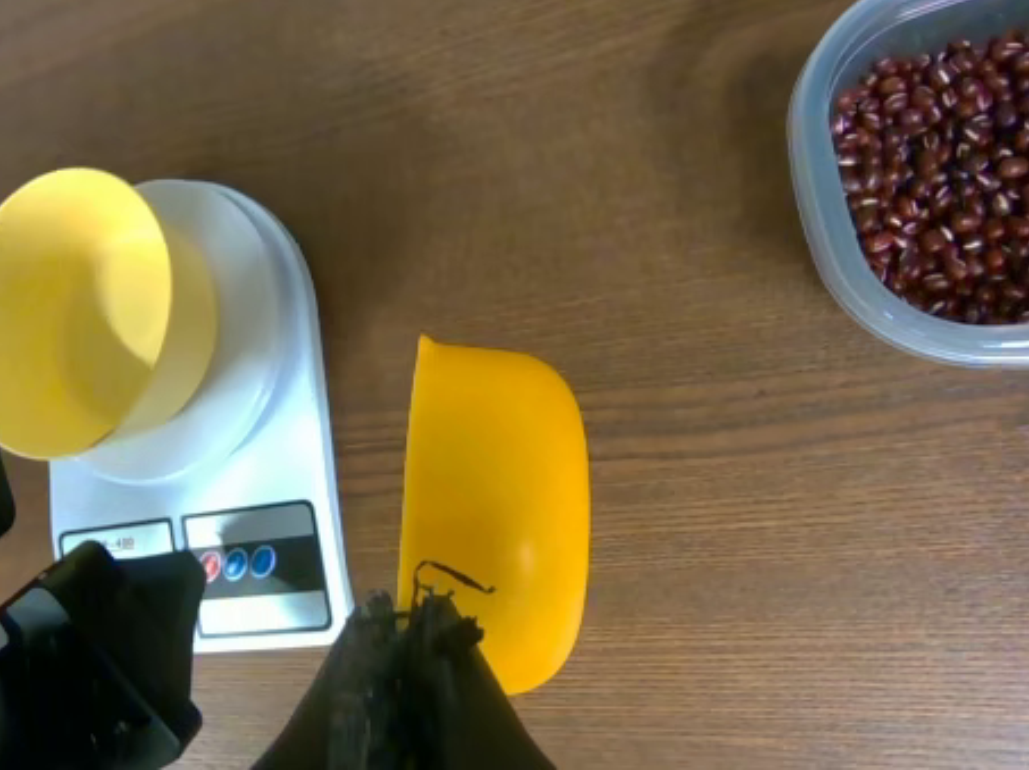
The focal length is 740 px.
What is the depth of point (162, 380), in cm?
28.1
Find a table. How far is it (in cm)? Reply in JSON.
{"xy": [605, 180], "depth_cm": 31.1}
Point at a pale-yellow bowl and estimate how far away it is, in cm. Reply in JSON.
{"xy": [55, 305], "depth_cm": 34.5}
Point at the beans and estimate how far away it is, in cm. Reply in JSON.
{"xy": [989, 157], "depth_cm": 22.3}
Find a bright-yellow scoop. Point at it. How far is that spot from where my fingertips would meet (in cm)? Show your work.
Where the fingertips would meet: at (412, 631), depth ≈ 9.5 cm
Bright-yellow scoop: at (494, 498), depth ≈ 11.1 cm
Ahead = object depth - fingertip depth = 11.1 - 9.5 = 1.6 cm
Right of the fingertips ≈ 1.2 cm
Down from the fingertips ≈ -1.4 cm
Distance = √(ahead² + right² + down²) = √(1.6² + 1.2² + (-1.4)²) = 2.4 cm
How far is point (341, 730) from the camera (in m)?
0.06
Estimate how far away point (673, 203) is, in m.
0.30
